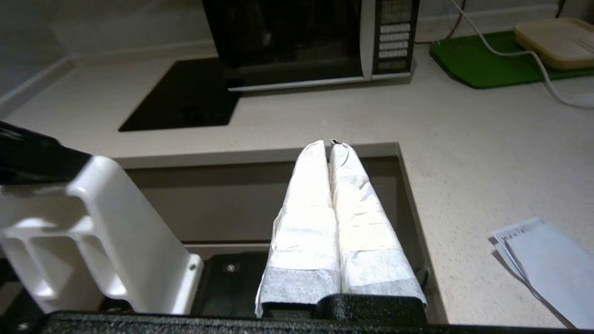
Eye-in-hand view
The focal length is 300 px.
From where this photo was taken, how far away is the spot at (x=184, y=24) (m)?
=> About 1.086 m
Let me know the depth of the spot at (x=82, y=23). Answer in m.
=> About 1.113 m
Say which is more distant from the camera: the spot at (x=194, y=28) or the spot at (x=377, y=25).
=> The spot at (x=194, y=28)
Between the spot at (x=396, y=14) and the spot at (x=194, y=51), which is at greater depth?
=> The spot at (x=194, y=51)
What's the depth to the spot at (x=112, y=20) (m)?
=> About 1.098 m
Could you work out the distance between the spot at (x=194, y=51) and the spot at (x=194, y=28) (m)?
=> About 0.080 m
Next, the distance between the spot at (x=112, y=20) and the spot at (x=82, y=23). Answer in m.
=> About 0.123 m
